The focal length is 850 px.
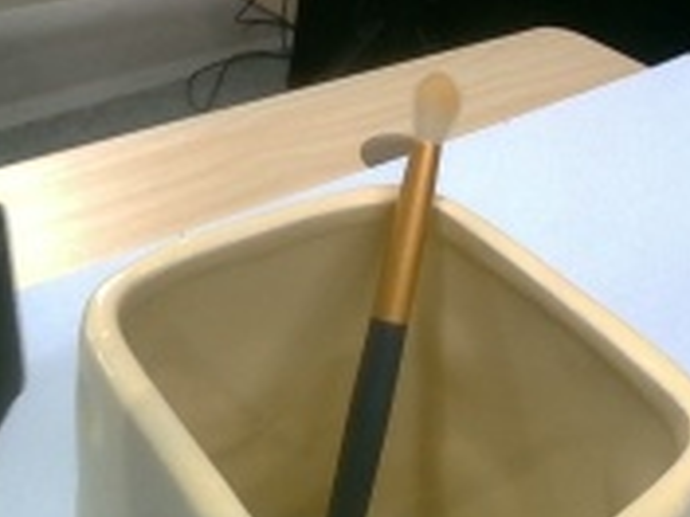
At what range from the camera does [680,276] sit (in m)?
0.362

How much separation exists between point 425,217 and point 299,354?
0.131 feet

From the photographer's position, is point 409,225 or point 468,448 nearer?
point 409,225

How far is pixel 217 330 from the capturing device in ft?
0.526

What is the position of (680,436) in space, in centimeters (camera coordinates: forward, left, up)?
(13.7, -5.2, -2.7)

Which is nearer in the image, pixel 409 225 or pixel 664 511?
pixel 664 511

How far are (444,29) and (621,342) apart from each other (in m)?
1.393

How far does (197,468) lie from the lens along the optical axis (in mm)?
112

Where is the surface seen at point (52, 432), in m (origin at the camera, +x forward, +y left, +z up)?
(0.246, 0.084, -0.050)

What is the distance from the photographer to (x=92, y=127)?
164.4cm

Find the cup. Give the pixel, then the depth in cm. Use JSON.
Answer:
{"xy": [401, 499], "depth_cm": 21.3}

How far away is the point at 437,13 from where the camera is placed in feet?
4.819

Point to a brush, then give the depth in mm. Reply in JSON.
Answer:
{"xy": [382, 319], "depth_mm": 166}

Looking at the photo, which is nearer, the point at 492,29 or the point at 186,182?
the point at 186,182

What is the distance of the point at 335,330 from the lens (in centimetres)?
18.3

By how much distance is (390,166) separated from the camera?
1.279ft

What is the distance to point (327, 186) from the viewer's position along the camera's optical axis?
36.9cm

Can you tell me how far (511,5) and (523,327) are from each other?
1.251 m

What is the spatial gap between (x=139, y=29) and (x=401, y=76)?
1.373 meters
